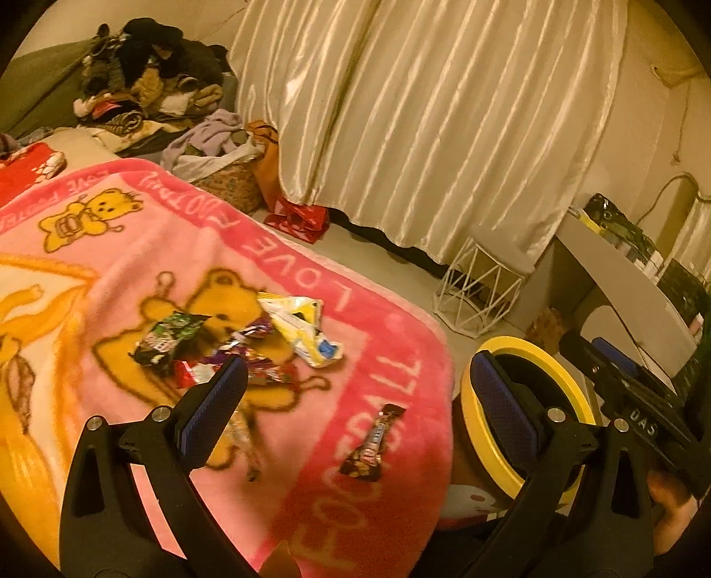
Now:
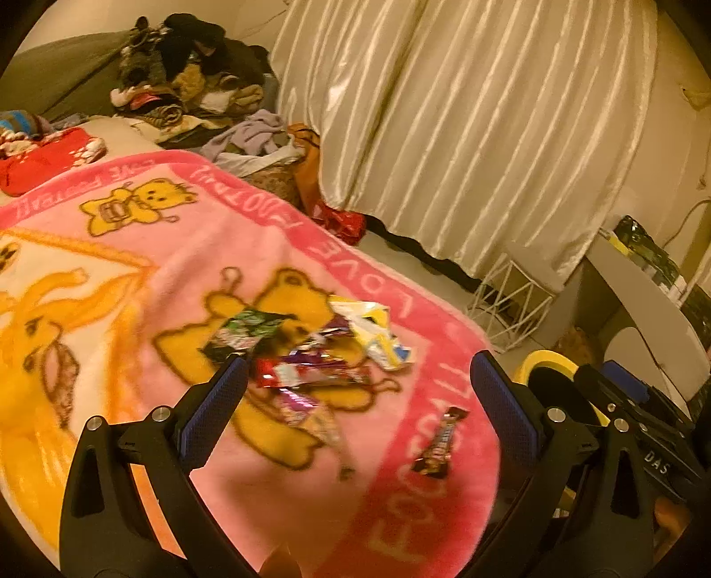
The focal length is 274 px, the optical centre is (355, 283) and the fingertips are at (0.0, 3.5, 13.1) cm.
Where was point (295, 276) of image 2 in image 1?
[226, 276]
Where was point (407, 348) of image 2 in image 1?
[335, 344]
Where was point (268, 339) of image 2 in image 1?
[189, 340]
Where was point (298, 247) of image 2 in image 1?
[232, 246]
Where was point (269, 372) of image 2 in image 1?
[187, 373]
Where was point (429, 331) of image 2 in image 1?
[368, 324]
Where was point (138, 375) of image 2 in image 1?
[80, 381]
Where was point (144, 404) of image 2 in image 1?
[84, 407]
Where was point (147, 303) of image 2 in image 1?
[88, 312]
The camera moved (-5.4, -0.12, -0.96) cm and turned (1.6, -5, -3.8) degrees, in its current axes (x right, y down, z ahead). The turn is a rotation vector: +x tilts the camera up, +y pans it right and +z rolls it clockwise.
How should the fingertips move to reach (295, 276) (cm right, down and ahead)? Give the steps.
In image 1: (226, 276)
Lens distortion: too large to triangulate
Depth by eye ≈ 32.0 cm
Right of the camera = (x − centre x) × depth / focal length = (295 − 355) × 32.0 / 274 = -7.0 cm
Down from the camera = (y − centre y) × depth / focal length = (276 − 283) × 32.0 / 274 = -0.8 cm
From the fingertips = (right, down, depth) − fingertips = (-7.0, -0.8, 32.0) − (0.0, 3.5, 13.1) = (-7.0, -4.3, 18.9) cm
Between the fingers? no
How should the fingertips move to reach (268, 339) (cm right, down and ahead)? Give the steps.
In image 1: (189, 340)
Lens distortion: too large to triangulate
Depth by eye ≈ 22.0 cm
Right of the camera ≈ -7.4 cm
Down from the camera ≈ 4.7 cm
From the fingertips = (right, down, depth) − fingertips = (-7.4, 4.7, 22.0) − (0.0, 3.5, 13.1) = (-7.4, 1.2, 8.9) cm
Between the fingers? no
